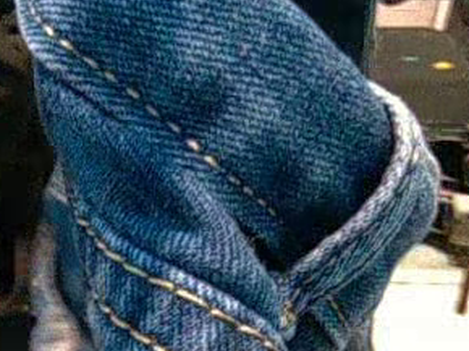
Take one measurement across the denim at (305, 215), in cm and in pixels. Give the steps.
Physical size: about 5.0 cm
Edge pixels: (80, 264), (435, 187)
Apparent size = sqrt((435 - 80)^2 + (264 - 187)^2) = 363 px
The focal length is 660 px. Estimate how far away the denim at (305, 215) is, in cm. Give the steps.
Depth = focal length * physical size / apparent size = 660 * 5.0 / 363 = 9.1 cm
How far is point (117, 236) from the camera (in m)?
0.083
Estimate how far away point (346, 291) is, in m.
0.095
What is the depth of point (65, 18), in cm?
8.2
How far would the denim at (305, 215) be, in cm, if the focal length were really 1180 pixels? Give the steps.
Depth = focal length * physical size / apparent size = 1180 * 5.0 / 363 = 16.3 cm
